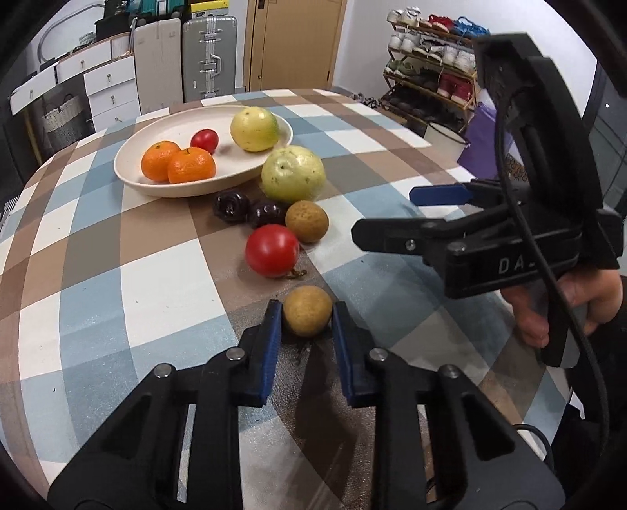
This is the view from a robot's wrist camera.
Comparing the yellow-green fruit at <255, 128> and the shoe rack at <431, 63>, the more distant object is the shoe rack.
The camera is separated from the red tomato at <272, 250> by 13.2cm.
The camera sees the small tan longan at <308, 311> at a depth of 11.2cm.
